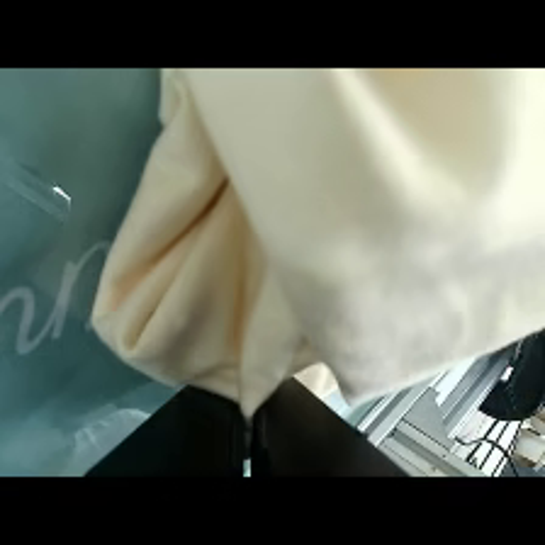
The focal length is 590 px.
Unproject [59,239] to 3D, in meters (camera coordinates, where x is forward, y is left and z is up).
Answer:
(0.106, 0.035, 0.008)

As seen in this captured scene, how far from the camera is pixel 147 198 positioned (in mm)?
112

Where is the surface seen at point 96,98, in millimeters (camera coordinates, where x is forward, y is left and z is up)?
(99, 27, 31)

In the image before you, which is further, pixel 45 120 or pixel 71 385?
pixel 71 385

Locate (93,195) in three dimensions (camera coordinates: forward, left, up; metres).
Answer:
(0.107, 0.029, 0.016)

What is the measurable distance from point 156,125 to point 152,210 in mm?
16

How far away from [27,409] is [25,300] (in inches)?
1.02

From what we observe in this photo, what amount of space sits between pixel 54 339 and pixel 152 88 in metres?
0.052

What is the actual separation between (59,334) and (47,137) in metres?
0.040

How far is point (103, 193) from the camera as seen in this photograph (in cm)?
10.8

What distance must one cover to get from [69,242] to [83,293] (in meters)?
0.012

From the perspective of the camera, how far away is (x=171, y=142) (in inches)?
4.42

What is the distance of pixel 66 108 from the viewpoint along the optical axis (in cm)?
9.6

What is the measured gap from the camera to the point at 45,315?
0.364ft

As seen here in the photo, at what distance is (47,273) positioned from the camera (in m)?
0.107

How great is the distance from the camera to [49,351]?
0.379 feet

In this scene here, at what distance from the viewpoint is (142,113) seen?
0.106 meters

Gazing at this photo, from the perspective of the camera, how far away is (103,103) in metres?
0.100

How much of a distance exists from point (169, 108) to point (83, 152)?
0.020 m
